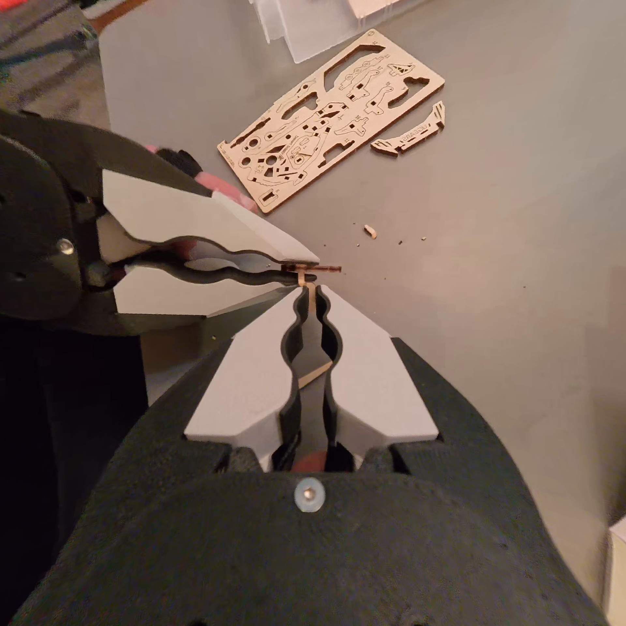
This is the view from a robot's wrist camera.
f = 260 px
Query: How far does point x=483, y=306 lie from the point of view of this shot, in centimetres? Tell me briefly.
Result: From the lens, point x=483, y=306 is about 15.4 cm away.
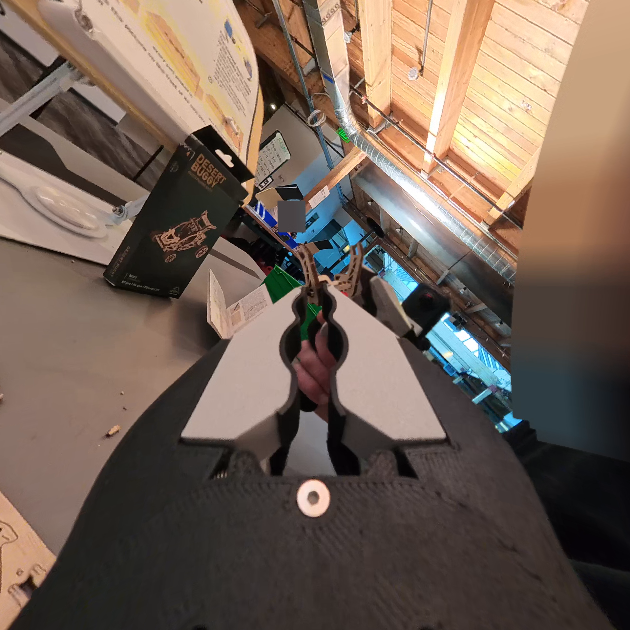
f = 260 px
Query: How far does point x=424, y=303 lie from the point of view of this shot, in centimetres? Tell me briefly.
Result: From the lens, point x=424, y=303 is about 30.4 cm away.
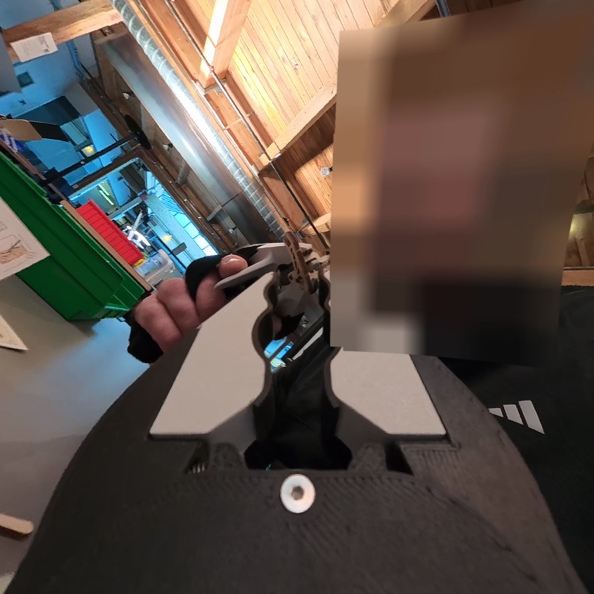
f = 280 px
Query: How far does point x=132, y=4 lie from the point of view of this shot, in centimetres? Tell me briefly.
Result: From the lens, point x=132, y=4 is about 327.9 cm away.
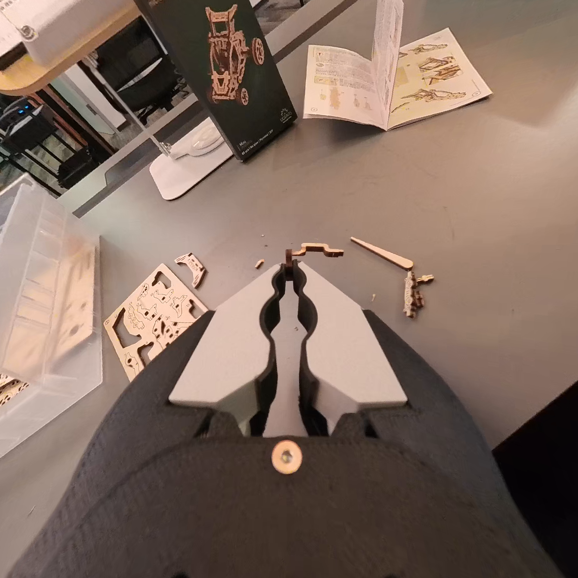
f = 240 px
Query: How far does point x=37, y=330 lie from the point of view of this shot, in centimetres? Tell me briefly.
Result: From the lens, point x=37, y=330 is about 19.8 cm away.
